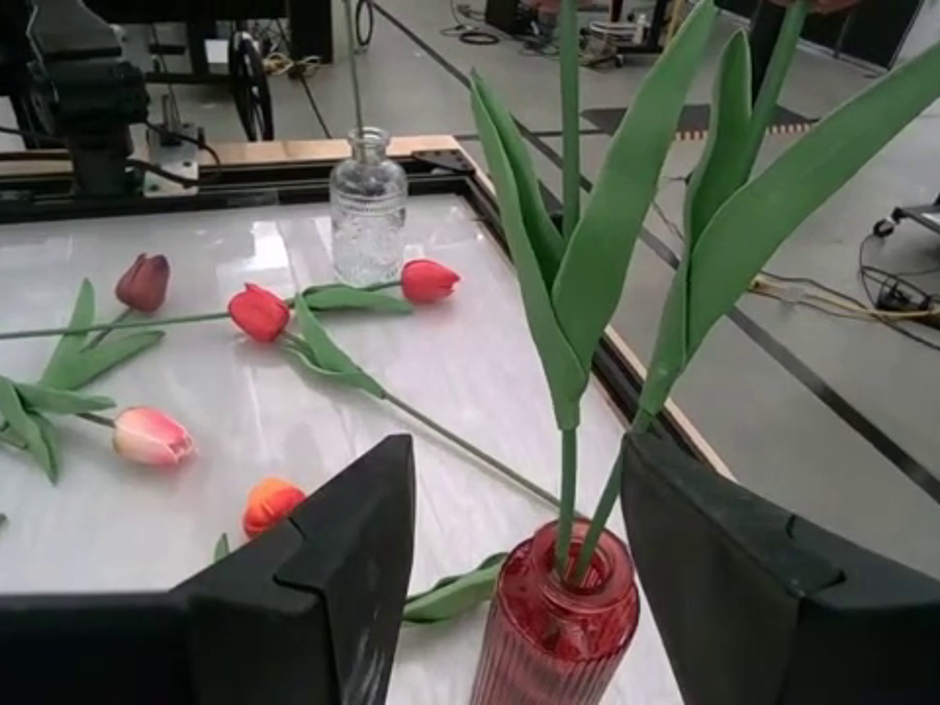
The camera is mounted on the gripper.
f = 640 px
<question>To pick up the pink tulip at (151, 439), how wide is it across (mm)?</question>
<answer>43 millimetres</answer>
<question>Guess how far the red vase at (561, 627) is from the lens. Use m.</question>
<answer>0.20 metres</answer>
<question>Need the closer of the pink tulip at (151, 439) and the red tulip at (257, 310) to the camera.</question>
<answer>the pink tulip</answer>
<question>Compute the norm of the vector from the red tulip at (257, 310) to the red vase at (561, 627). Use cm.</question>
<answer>35 centimetres</answer>
